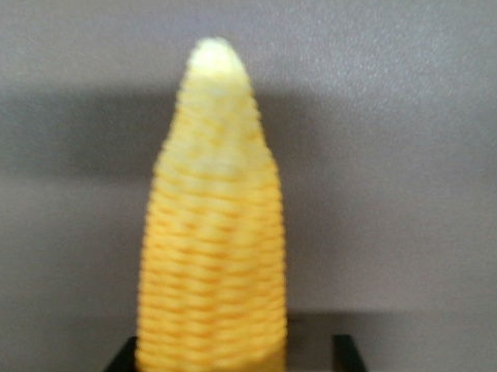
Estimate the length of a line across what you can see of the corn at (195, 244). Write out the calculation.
True span: about 4.4 cm
Opposite edges: (143, 244), (283, 244)
Span in pixels = 283 - 143 = 140 px
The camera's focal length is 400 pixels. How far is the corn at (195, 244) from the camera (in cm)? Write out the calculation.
Distance from the camera = focal length * true span / span in pixels = 400 * 4.4 / 140 = 12.6 cm
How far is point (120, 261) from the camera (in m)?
0.145
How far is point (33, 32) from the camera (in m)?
0.123
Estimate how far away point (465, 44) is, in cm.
12.3
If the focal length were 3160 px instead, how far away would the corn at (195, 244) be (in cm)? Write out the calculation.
Distance from the camera = focal length * true span / span in pixels = 3160 * 4.4 / 140 = 99.3 cm
